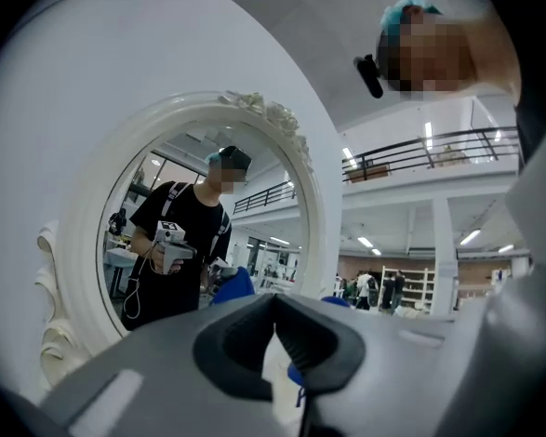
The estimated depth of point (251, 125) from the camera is 30 centimeters.
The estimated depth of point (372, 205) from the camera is 219 centimeters.
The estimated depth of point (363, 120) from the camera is 287 centimeters.
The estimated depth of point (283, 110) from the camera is 30 centimeters.
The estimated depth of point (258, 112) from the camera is 28 centimeters.
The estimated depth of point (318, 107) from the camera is 65 centimeters.
